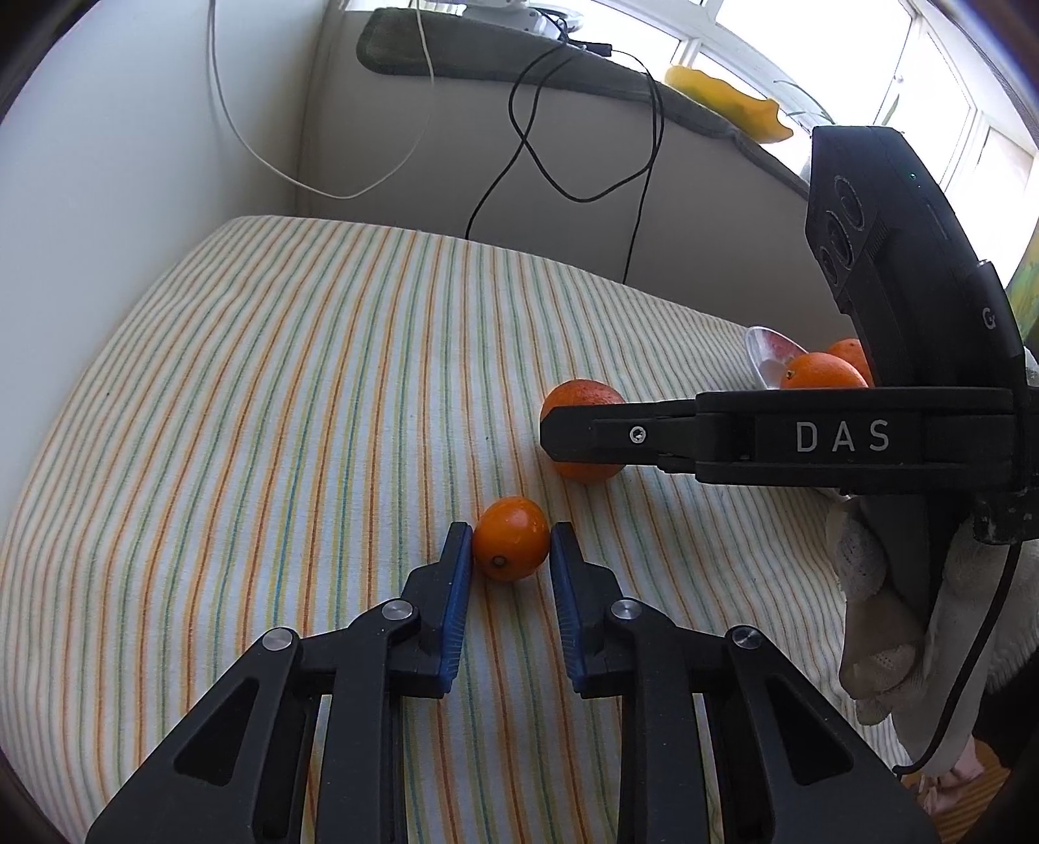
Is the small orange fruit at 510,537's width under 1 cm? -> No
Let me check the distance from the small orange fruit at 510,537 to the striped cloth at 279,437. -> About 8.8 cm
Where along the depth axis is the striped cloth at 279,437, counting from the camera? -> About 12.5 cm
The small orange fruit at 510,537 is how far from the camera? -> About 10.9 cm
